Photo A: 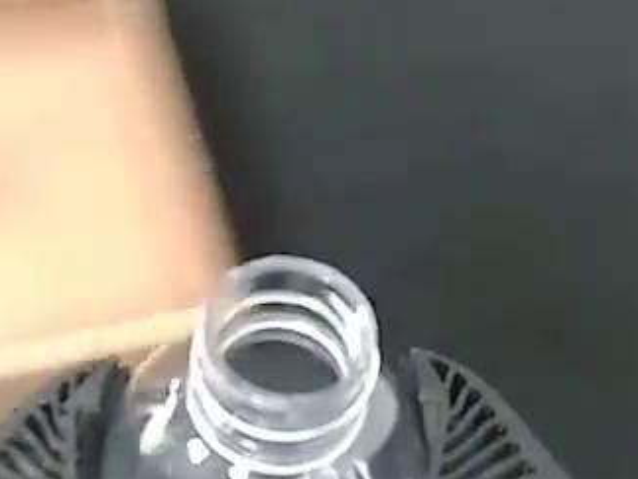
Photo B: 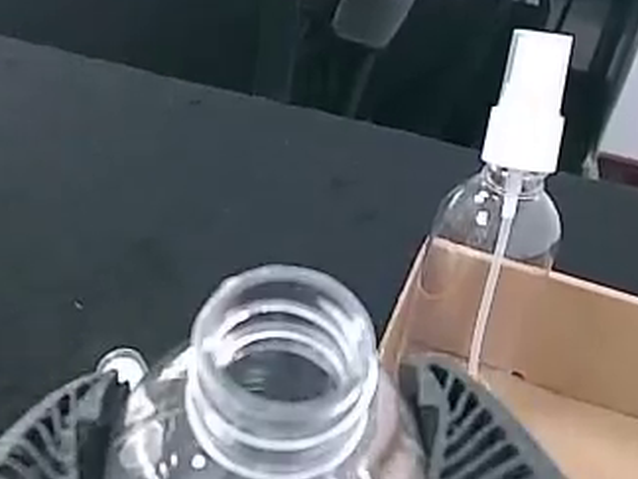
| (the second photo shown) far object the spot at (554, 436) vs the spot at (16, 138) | the spot at (16, 138) |
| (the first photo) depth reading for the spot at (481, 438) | 10.9 cm |
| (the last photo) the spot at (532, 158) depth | 26.7 cm |
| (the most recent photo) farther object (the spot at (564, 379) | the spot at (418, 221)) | the spot at (418, 221) |
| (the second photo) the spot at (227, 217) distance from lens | 38.6 cm |
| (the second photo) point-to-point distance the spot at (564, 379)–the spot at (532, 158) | 10.6 cm |
